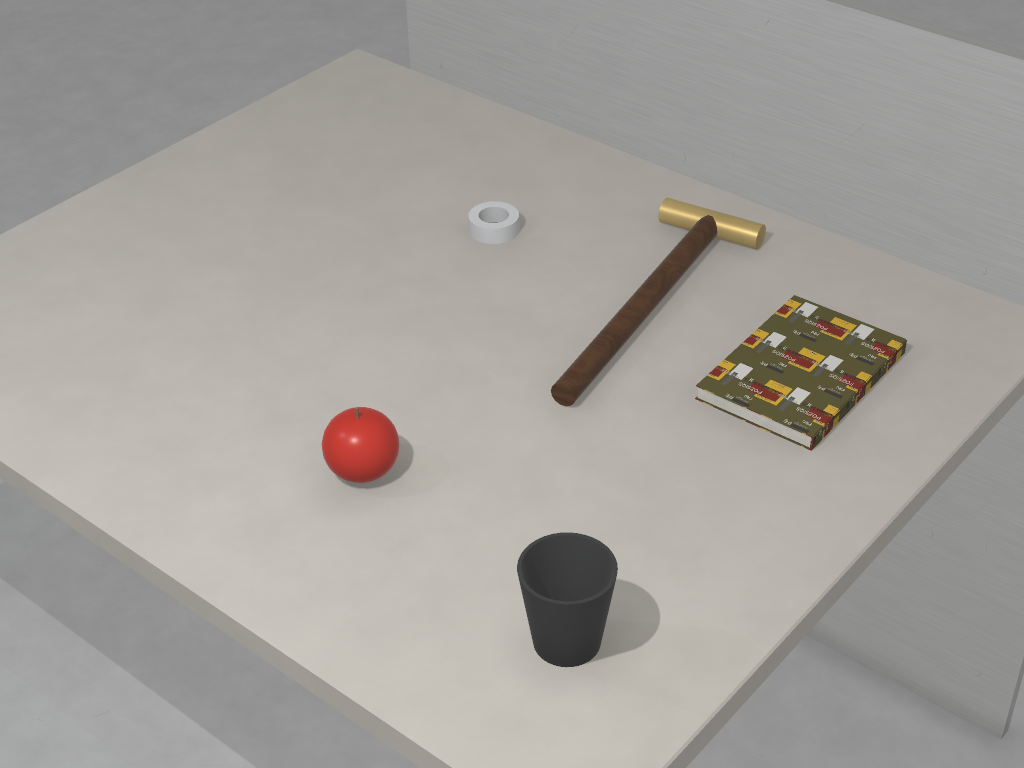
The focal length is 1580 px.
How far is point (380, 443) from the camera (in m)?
1.330
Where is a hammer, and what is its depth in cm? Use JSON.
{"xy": [656, 287], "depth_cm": 154.3}
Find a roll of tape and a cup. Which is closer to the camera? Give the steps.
Roll of tape: pixel (493, 230), depth ~ 164.0 cm
Cup: pixel (567, 579), depth ~ 121.5 cm
Compare the depths: 121.5 < 164.0
Closer to the camera: cup
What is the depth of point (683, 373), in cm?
147.5
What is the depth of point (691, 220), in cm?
164.5
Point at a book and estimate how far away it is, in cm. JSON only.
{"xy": [801, 371], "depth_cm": 144.8}
